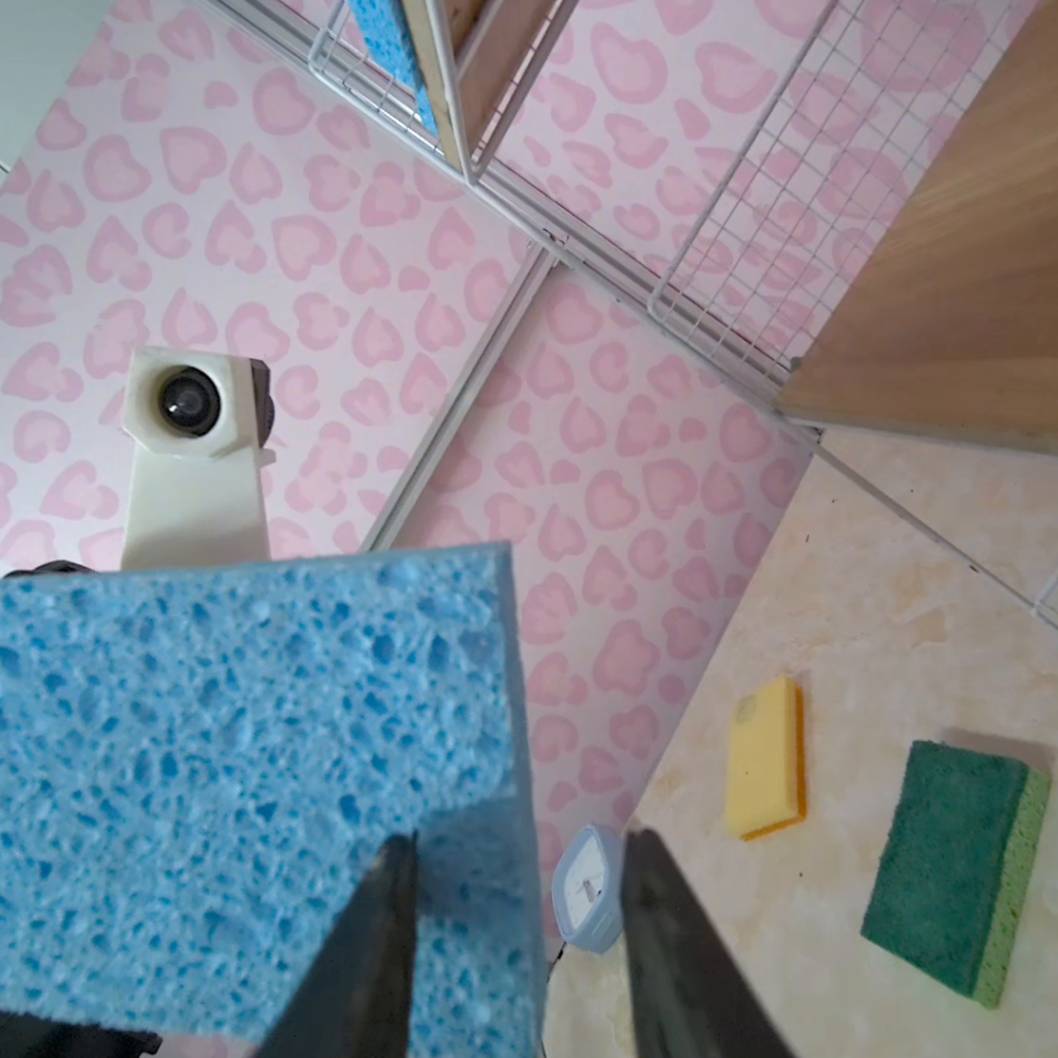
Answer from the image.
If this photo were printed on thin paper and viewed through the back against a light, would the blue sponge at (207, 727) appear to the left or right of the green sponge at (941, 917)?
Right
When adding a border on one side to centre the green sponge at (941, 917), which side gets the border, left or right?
Right
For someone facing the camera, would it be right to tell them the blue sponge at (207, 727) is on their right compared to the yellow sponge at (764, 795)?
Yes
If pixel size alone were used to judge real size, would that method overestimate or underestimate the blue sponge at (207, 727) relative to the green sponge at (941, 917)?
Overestimate
